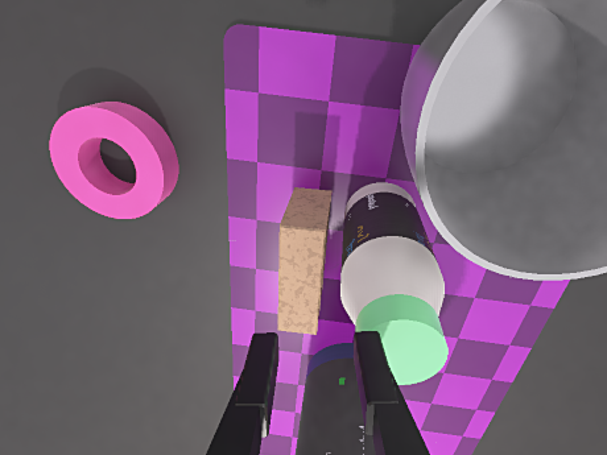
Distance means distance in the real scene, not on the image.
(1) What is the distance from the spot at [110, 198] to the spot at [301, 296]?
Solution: 5 inches
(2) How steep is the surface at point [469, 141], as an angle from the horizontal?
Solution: 0°
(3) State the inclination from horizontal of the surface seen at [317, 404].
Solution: 90°
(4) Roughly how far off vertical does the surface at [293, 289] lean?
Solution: 90°
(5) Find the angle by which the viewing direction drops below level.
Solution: 62°
